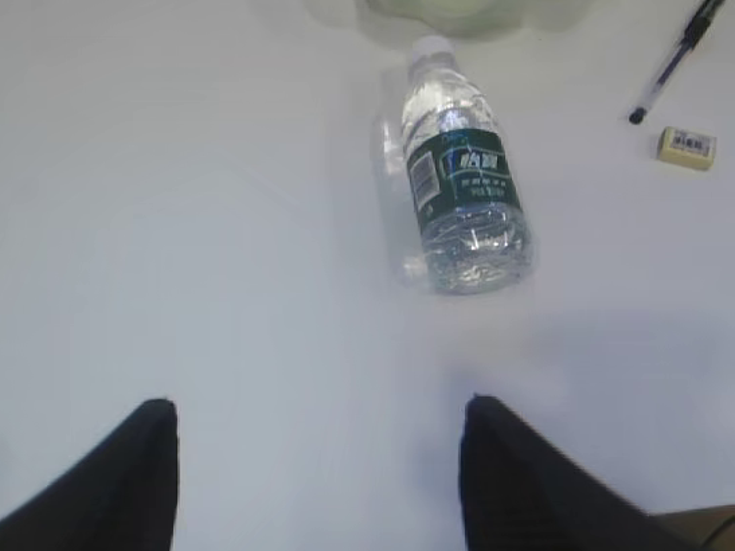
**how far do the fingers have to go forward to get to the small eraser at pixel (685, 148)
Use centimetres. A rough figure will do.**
33 cm

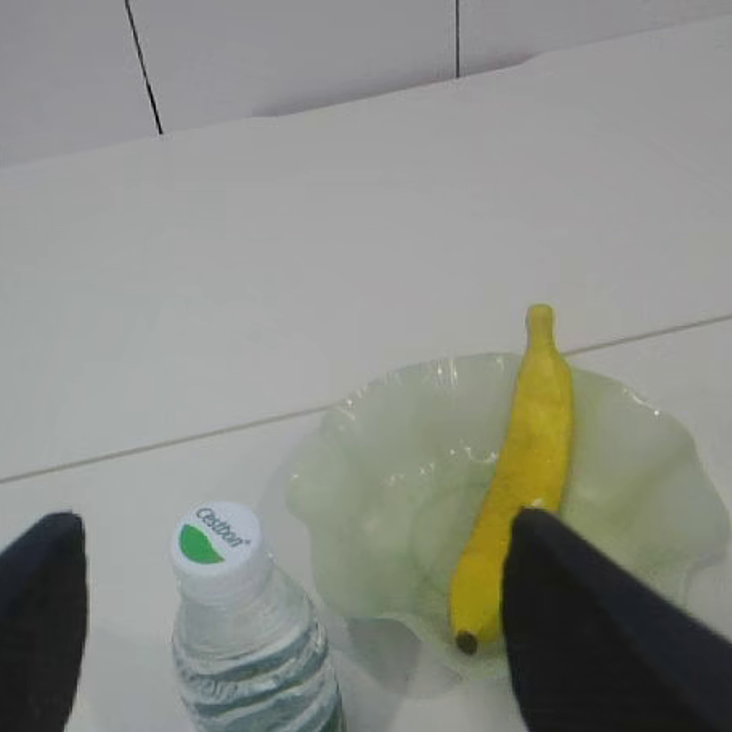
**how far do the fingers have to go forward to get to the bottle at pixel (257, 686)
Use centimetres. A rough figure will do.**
12 cm

